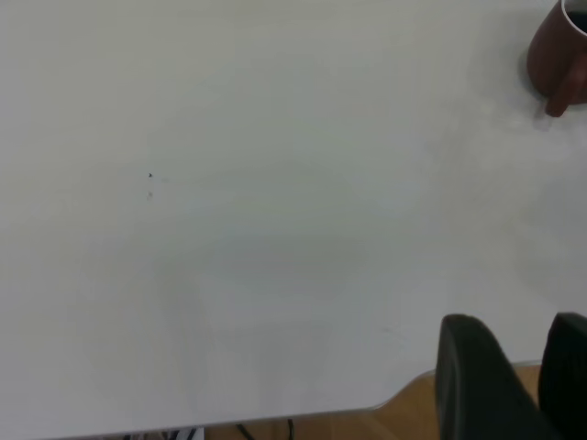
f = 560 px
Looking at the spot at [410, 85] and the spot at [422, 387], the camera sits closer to the spot at [422, 387].
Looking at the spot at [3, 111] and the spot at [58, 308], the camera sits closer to the spot at [58, 308].
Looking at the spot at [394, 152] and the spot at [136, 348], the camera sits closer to the spot at [136, 348].
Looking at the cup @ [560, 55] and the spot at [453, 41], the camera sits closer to the cup @ [560, 55].
